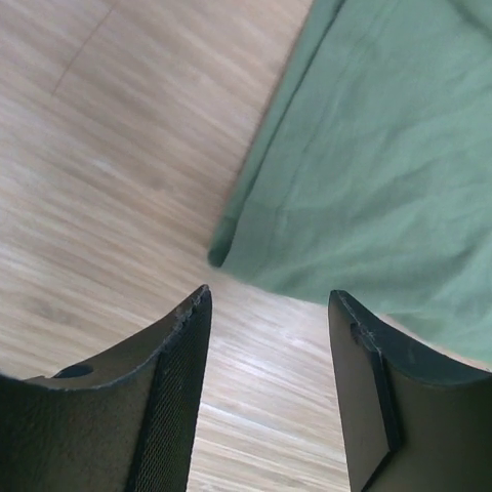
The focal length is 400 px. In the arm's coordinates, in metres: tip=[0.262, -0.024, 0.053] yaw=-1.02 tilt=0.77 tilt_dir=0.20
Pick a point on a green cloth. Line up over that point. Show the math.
Green cloth: at (425, 176)
Where the gripper would land: (246, 274)
Gap right in the picture ≈ 0.095 m
Gap up in the picture ≈ 0.045 m
Picture right, in the arm's axes = (cos(yaw), sin(yaw)) = (cos(-1.02), sin(-1.02)) = (0.523, -0.852)
Picture up, in the arm's axes = (-sin(yaw), cos(yaw)) = (0.852, 0.523)
Move = gap right · picture right + gap up · picture up = 0.095 · (0.523, -0.852) + 0.045 · (0.852, 0.523) = (0.088, -0.057) m
New position = tip + move = (0.262, -0.024) + (0.088, -0.057) = (0.350, -0.081) m
Length of the move = √(0.088² + (-0.057)²) = 0.105 m
Already lined up (within 0.02 m)? 0.105 ≥ 0.02, so no
